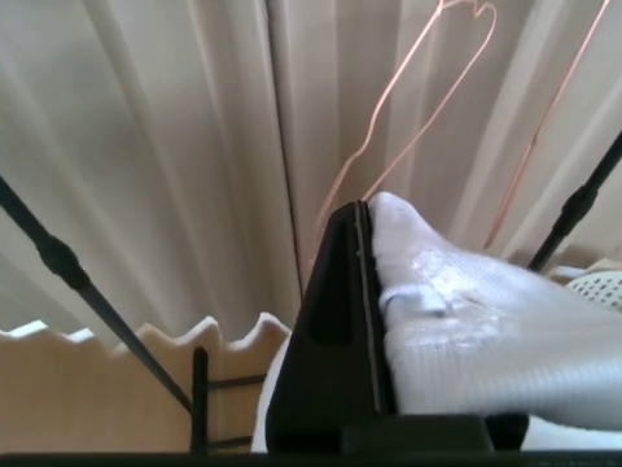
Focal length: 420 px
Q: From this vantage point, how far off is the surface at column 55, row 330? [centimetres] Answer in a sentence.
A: The distance between the lens and the surface at column 55, row 330 is 144.2 centimetres.
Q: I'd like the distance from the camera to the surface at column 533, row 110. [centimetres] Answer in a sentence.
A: Measured from the camera, the surface at column 533, row 110 is 83.8 centimetres away.
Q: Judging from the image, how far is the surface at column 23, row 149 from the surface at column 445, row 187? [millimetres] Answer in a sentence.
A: Taking depth into account, the surface at column 23, row 149 and the surface at column 445, row 187 are 869 millimetres apart.
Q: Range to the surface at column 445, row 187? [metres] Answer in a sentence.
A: The depth of the surface at column 445, row 187 is 0.993 metres.
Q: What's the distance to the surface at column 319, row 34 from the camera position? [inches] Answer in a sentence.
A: The surface at column 319, row 34 has a depth from the camera of 26.1 inches.
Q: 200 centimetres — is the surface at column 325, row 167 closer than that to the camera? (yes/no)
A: yes
